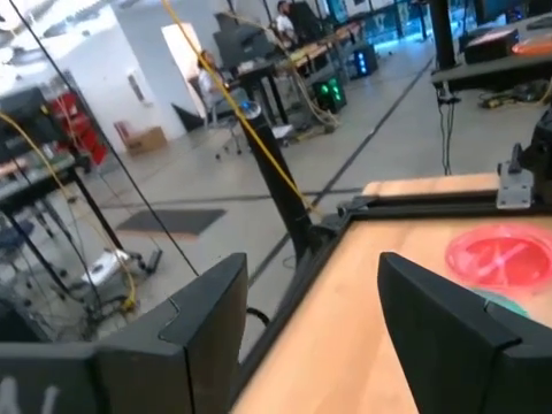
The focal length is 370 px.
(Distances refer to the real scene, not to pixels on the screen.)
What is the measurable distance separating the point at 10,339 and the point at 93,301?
0.767m

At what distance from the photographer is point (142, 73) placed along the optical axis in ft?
20.610

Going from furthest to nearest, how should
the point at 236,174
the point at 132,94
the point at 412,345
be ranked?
1. the point at 132,94
2. the point at 236,174
3. the point at 412,345

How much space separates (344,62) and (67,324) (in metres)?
5.765

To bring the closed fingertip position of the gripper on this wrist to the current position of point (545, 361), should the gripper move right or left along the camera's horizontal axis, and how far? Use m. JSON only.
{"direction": "right", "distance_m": 0.024}

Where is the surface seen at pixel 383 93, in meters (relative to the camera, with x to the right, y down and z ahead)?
(1.694, -1.784, 5.858)

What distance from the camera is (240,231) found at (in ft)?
11.086

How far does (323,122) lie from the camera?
214.40 inches

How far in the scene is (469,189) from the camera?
30.55 inches

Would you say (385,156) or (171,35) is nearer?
(385,156)

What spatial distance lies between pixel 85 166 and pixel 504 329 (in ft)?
10.726

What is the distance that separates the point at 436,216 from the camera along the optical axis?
2.407 ft

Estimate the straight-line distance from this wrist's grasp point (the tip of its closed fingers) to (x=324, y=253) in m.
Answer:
0.640

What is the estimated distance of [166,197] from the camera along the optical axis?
199.92 inches

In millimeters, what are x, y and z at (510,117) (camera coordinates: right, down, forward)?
(2188, -833, 3443)

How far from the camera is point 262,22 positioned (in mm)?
5696

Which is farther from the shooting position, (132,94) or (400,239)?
(132,94)

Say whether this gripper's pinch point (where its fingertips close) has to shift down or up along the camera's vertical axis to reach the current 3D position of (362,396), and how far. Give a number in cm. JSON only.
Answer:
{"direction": "down", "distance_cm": 21.1}

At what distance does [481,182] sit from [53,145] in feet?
9.578

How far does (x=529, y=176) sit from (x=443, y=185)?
0.554 ft

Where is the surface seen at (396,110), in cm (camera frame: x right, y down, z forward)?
(159.6, -127.5, 493.4)

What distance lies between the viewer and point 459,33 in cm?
118.0

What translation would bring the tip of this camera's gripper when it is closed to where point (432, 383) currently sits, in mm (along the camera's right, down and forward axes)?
(22, 16, -33)

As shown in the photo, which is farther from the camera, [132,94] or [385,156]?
[132,94]

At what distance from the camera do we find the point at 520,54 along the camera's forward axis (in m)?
0.994

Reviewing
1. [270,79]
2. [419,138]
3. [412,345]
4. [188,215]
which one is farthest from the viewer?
[270,79]

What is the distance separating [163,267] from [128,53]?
4.409 meters
